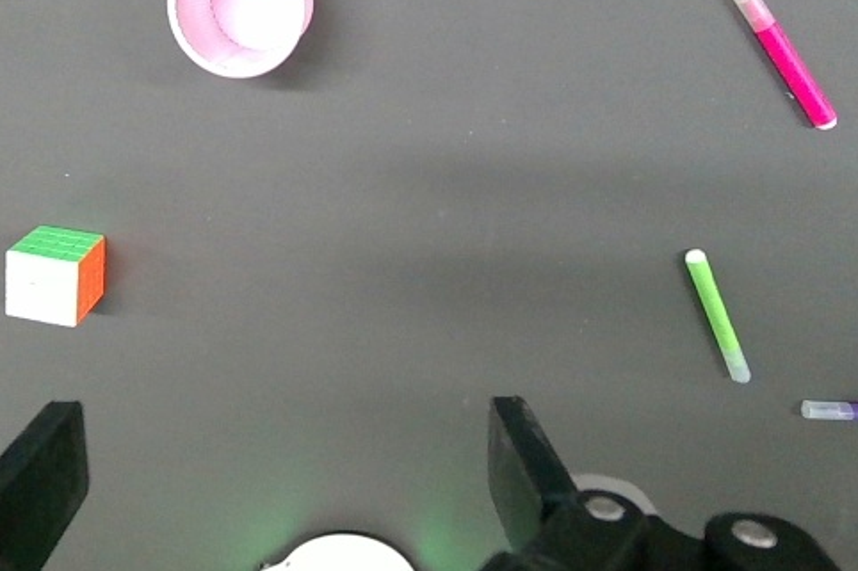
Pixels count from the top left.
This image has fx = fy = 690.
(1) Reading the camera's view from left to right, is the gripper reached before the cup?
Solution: no
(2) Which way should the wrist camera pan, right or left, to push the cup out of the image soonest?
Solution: right
